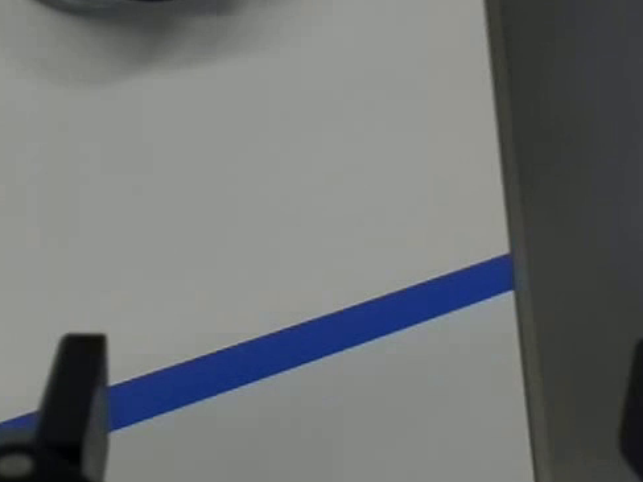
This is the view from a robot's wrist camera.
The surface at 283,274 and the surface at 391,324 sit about 0.078 meters from each other.
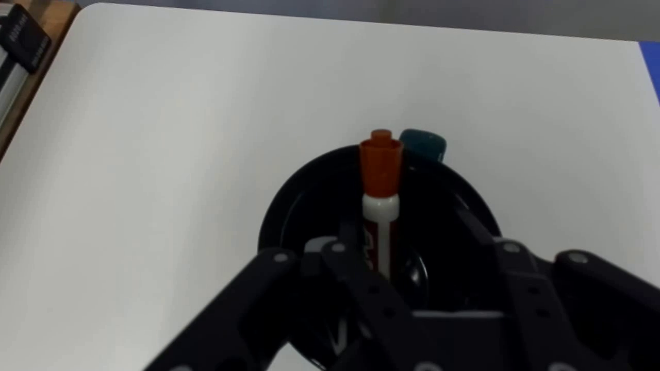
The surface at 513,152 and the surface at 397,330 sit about 0.238 meters from each other.
